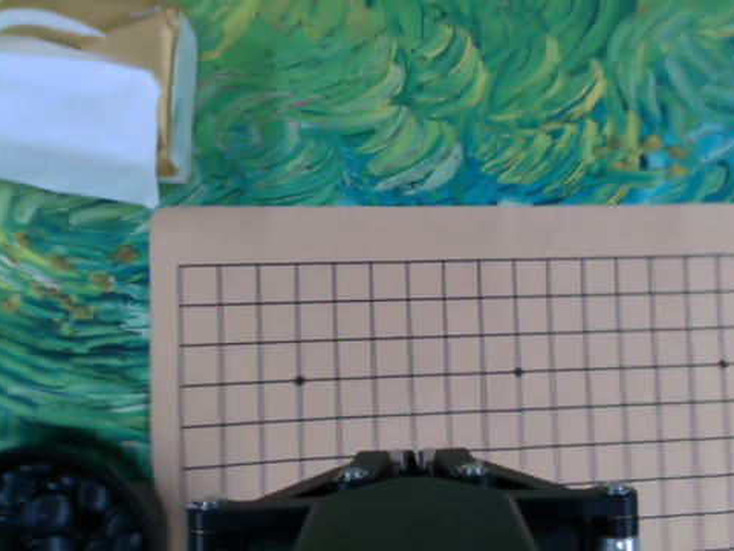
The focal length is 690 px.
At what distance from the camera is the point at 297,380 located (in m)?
0.424

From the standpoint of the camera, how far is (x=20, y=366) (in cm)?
41.7

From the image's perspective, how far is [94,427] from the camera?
0.416 m

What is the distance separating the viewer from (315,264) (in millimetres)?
429

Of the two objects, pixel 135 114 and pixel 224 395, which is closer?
pixel 135 114

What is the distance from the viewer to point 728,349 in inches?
17.23

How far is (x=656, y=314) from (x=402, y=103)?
0.213 metres

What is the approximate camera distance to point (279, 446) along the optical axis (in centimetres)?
42.1

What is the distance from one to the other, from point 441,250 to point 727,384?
8.17 inches

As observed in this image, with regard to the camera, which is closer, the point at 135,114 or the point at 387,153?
the point at 135,114

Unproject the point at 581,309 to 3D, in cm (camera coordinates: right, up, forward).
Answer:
(13.8, -2.2, 43.5)

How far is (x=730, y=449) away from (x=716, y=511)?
1.62 inches

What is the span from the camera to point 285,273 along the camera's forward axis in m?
0.428

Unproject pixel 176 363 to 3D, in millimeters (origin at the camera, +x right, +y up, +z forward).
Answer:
(-113, -52, 421)

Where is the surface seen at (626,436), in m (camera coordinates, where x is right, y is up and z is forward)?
(0.166, -0.103, 0.431)

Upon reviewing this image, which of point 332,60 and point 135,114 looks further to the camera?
point 332,60

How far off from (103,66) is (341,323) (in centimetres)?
19.0

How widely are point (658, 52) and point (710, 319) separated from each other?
179 mm

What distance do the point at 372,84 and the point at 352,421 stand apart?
0.210m

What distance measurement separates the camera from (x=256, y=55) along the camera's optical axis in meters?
0.435

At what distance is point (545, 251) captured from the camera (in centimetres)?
43.6
